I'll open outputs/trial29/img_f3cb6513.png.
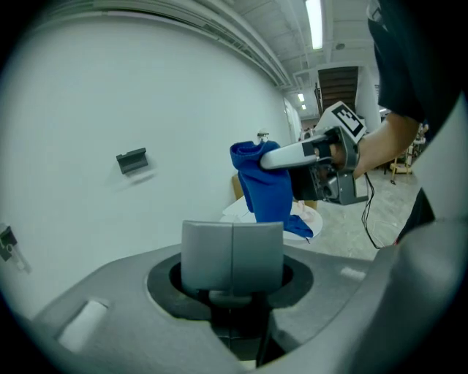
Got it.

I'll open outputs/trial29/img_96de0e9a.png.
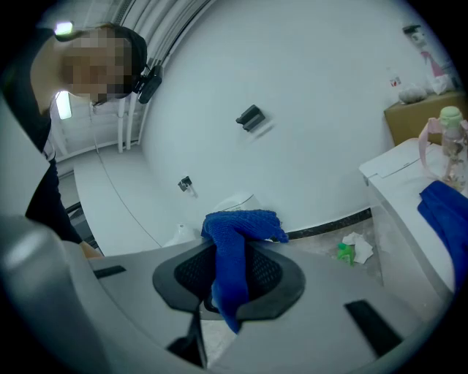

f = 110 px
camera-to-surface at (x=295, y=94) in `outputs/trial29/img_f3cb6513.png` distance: 3230mm.
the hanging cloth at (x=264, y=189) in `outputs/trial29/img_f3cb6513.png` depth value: 156mm.
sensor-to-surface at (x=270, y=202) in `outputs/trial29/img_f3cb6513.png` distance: 159mm.
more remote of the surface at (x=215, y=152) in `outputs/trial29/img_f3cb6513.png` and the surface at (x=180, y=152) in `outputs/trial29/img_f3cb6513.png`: The surface at (x=215, y=152) in `outputs/trial29/img_f3cb6513.png`.
